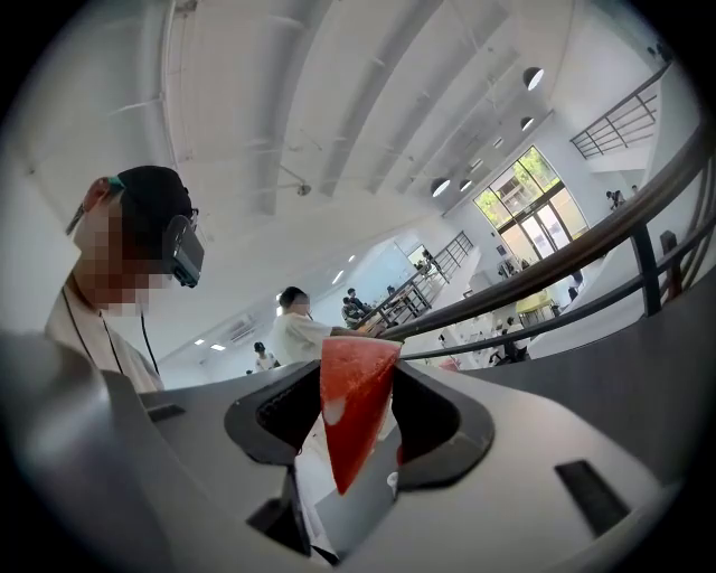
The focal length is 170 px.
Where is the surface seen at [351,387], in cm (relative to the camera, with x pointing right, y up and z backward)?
(-0.4, -5.4, -8.0)

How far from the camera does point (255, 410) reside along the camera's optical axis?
0.048 metres

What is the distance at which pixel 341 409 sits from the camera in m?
0.076

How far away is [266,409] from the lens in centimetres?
5.2

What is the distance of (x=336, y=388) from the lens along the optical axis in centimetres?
8.1

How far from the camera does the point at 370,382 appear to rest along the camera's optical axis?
3.26 inches

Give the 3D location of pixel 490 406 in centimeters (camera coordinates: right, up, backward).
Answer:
(4.9, -4.7, -4.6)

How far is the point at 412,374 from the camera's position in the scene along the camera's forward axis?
82mm

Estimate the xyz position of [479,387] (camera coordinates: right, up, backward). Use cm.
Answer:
(5.3, -4.7, -5.9)

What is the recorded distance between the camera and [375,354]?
96 mm

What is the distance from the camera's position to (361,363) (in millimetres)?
90

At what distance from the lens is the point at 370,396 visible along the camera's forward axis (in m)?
0.082
